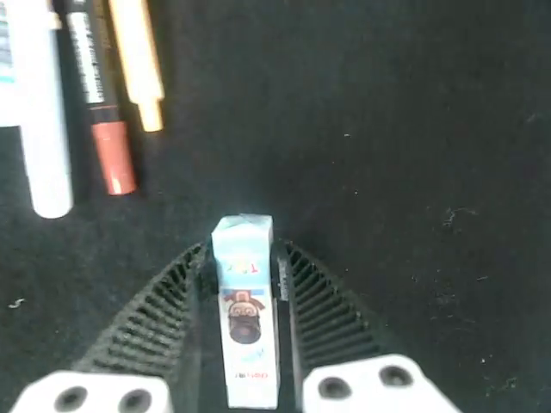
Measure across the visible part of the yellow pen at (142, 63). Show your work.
True span: about 1.2 cm
Endpoints: (121, 68), (158, 61)
Span in pixels = sqrt((158 - 121)^2 + (68 - 61)^2) = 38 px
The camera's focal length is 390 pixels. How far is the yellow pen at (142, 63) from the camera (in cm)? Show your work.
Depth = focal length * true span / span in pixels = 390 * 1.2 / 38 = 12.3 cm
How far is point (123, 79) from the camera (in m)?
0.137
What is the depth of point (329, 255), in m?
0.161
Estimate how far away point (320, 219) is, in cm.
15.7
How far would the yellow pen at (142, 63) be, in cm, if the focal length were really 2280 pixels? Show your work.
Depth = focal length * true span / span in pixels = 2280 * 1.2 / 38 = 72.0 cm
